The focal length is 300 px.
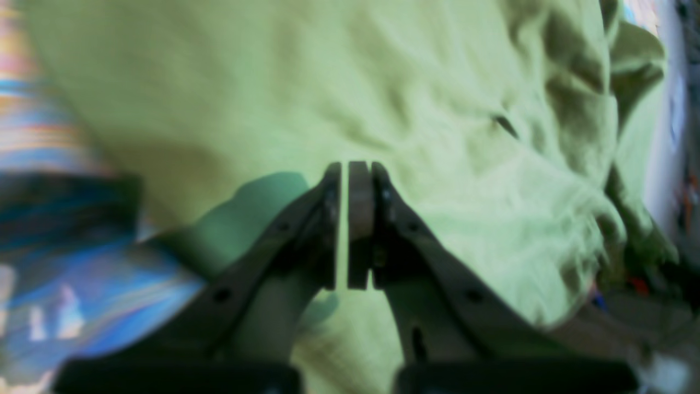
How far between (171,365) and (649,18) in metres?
0.787

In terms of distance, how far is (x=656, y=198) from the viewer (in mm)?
694

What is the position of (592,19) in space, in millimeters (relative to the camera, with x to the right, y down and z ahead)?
(262, -200, 324)

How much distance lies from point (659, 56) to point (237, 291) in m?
0.648

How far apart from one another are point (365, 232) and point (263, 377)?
6.1 cm

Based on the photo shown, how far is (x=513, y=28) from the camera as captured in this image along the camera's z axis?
0.268 metres

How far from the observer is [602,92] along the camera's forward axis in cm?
35.0

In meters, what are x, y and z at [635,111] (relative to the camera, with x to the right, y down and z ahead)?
(0.433, -0.137, 0.452)

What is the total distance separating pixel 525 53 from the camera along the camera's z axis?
0.281 m

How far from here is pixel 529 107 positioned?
0.954ft

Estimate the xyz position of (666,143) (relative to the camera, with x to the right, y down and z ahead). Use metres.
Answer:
(0.726, -0.132, 0.681)

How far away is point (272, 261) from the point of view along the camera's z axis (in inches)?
2.84

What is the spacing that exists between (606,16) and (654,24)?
245mm

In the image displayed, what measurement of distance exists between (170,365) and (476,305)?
53mm

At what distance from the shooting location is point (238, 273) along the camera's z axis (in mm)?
68

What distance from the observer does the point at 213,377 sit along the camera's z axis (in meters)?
0.039

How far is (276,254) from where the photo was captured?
0.244 ft
